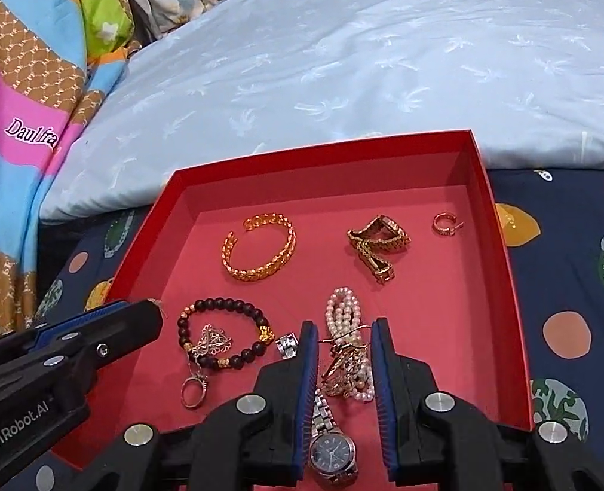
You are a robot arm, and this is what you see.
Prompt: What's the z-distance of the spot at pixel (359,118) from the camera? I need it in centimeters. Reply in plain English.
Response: Measured from the camera, the spot at pixel (359,118) is 29.7 centimeters away.

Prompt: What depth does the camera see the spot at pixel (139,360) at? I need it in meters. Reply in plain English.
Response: Looking through the camera, the spot at pixel (139,360) is about 0.239 meters away.

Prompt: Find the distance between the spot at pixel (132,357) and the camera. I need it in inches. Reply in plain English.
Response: From where the picture was taken, the spot at pixel (132,357) is about 9.3 inches away.

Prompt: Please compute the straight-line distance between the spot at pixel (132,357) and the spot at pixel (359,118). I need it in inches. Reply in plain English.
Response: The vector from the spot at pixel (132,357) to the spot at pixel (359,118) has a length of 10.2 inches.

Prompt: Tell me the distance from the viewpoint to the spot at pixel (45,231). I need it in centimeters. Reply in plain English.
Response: The spot at pixel (45,231) lies at roughly 40.5 centimeters from the camera.

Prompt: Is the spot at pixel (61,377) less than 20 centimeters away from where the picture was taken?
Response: yep

